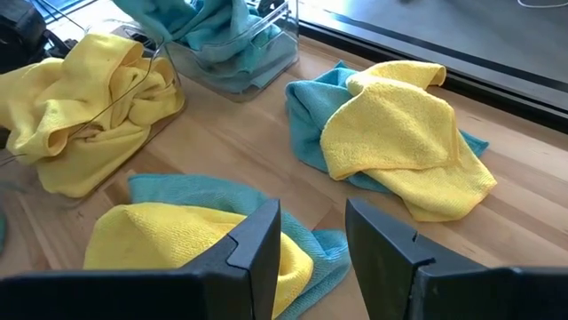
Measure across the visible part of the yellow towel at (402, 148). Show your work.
True span ≈ 14.1 cm
Edges: (335, 179), (455, 124)
Span in the image = √((455 − 335)² + (179 − 124)²) = 132 px
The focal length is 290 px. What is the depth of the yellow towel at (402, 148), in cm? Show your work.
Depth = focal length × true span / span in the image = 290 × 14.1 / 132 = 31.0 cm
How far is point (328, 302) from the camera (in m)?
0.262
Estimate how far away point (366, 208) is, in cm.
9.4
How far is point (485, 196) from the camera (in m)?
0.299
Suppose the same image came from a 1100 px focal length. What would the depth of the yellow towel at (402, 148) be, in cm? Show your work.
Depth = focal length × true span / span in the image = 1100 × 14.1 / 132 = 117.5 cm
